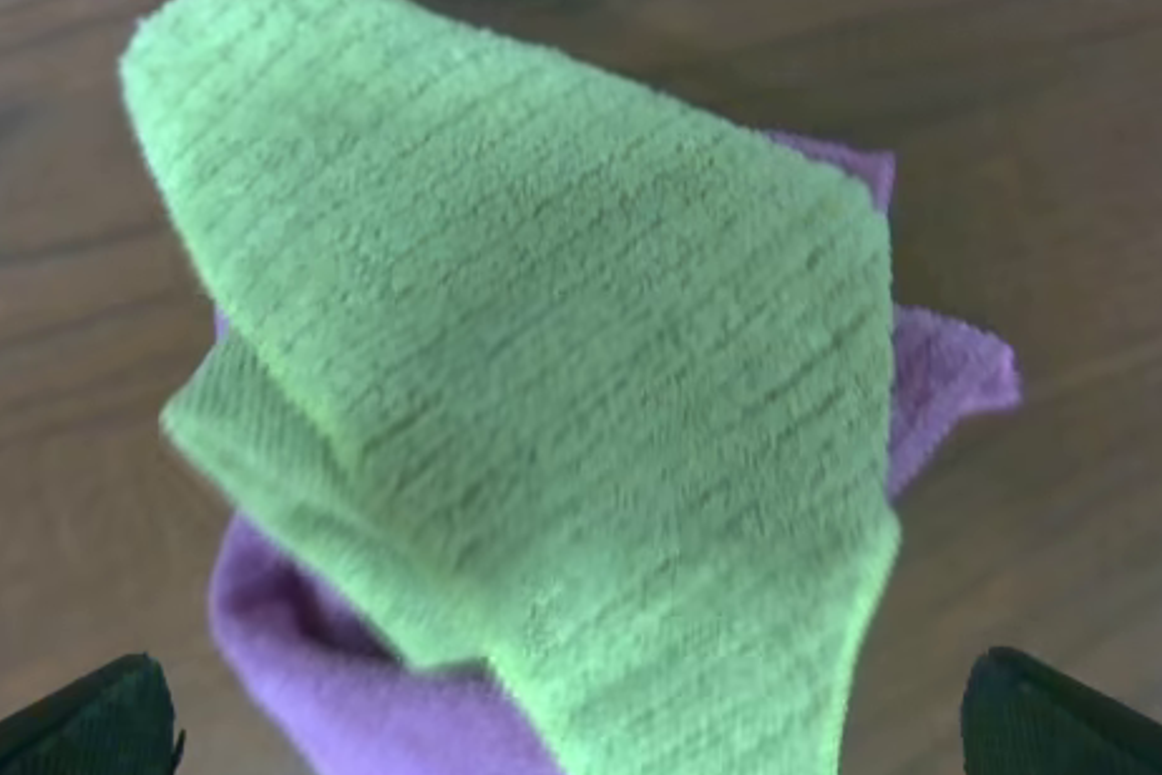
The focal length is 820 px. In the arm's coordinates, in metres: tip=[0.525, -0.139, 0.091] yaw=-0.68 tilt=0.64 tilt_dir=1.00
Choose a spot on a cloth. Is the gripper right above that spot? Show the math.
Cloth: at (536, 398)
Spot straight below the gripper: (575, 681)
Error right in the image: about -0.006 m
Error up in the image: about 0.048 m
Image right, in the arm's axes = (cos(yaw), sin(yaw)) = (cos(-0.68), sin(-0.68)) = (0.778, -0.629)
Image up, in the arm's axes = (-sin(yaw), cos(yaw)) = (0.629, 0.778)
Move = error right * image right + error up * image up = -0.006 * (0.778, -0.629) + 0.048 * (0.629, 0.778) = (0.026, 0.041) m
Goal = tip + move = (0.525, -0.139) + (0.026, 0.041) = (0.551, -0.098) m
Distance to move = sqrt(0.026^2 + 0.041^2) = 0.049 m
Lined up (within 0.02 m)? 0.049 >= 0.02, so no
